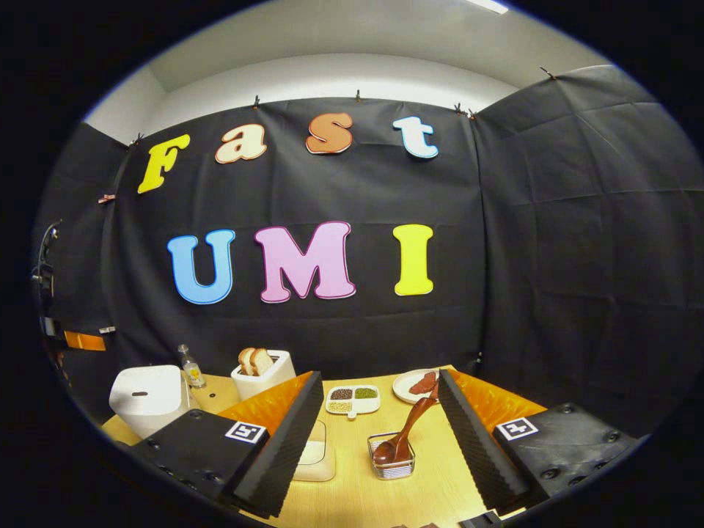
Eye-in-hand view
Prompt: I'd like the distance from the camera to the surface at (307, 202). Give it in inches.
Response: 33.1 in

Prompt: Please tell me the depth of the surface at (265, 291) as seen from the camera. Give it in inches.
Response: 32.3 in

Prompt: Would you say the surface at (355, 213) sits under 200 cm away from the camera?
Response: Yes

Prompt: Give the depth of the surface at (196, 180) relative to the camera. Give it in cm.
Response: 75.3 cm

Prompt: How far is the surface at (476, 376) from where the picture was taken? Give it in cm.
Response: 90.4 cm

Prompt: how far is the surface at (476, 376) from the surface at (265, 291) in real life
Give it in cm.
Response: 104.7 cm

